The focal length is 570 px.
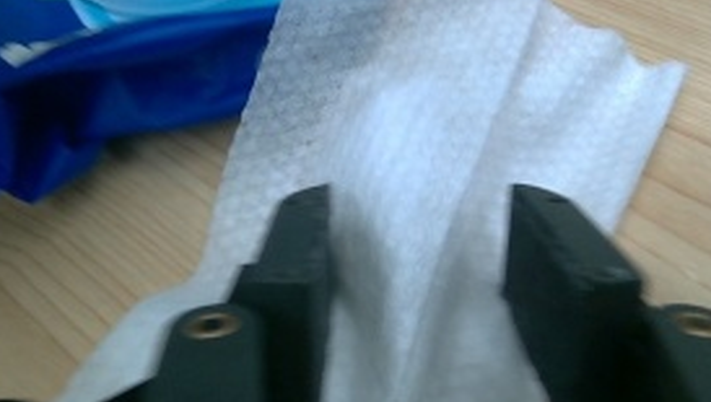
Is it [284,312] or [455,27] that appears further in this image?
[455,27]

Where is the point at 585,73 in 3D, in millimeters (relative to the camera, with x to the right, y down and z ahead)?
(54, -30, 129)

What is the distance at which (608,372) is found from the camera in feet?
0.225

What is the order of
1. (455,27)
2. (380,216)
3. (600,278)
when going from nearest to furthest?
(600,278)
(380,216)
(455,27)

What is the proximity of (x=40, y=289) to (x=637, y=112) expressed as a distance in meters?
0.139

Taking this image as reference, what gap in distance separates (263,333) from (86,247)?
78 mm

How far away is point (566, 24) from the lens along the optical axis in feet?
0.451

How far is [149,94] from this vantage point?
11.9 centimetres

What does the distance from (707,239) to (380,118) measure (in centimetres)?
7.1

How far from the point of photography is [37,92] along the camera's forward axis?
11.1 centimetres

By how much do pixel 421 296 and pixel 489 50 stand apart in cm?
6.0

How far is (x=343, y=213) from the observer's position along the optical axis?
0.099 m

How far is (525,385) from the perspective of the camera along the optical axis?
0.096 meters

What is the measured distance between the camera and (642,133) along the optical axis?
125mm

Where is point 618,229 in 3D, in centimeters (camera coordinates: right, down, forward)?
(5.4, 0.6, 11.4)

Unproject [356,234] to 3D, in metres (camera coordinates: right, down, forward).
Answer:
(0.000, 0.006, 0.096)

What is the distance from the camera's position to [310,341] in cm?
7.0

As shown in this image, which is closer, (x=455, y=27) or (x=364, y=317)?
(x=364, y=317)

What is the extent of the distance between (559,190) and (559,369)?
0.054 metres

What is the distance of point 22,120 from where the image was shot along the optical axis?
11.0cm

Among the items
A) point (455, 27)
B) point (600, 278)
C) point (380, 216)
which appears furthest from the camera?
point (455, 27)

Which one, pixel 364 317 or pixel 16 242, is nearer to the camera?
pixel 364 317
